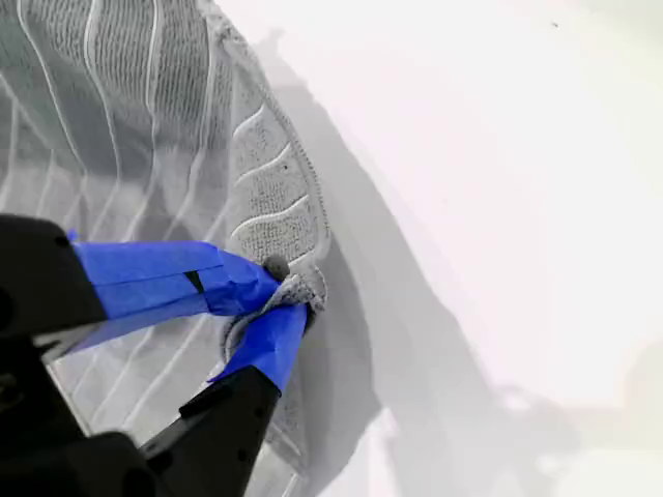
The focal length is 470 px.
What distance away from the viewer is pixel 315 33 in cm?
22.3

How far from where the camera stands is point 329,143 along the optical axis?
0.22 meters

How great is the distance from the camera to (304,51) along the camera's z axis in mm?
226

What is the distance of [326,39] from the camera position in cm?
22.1

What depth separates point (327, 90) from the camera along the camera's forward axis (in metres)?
0.22

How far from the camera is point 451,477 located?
0.660ft

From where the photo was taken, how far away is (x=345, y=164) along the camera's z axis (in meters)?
0.22

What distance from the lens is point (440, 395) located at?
0.20m

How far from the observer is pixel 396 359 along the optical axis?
0.21 meters
